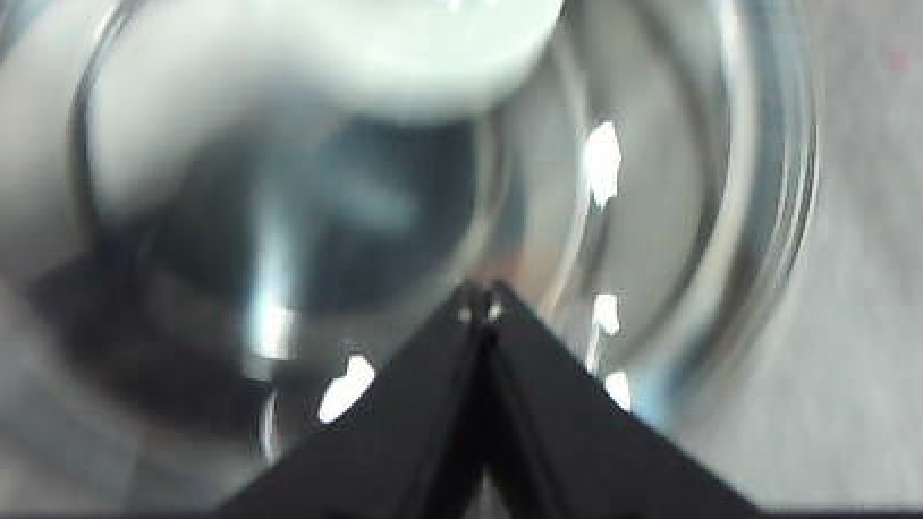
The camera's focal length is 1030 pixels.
gripper pushed 95 millimeters where it points... still short of the lid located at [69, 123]?
Answer:
yes
Would you need to slide right to line up with the lid?
Answer:
no
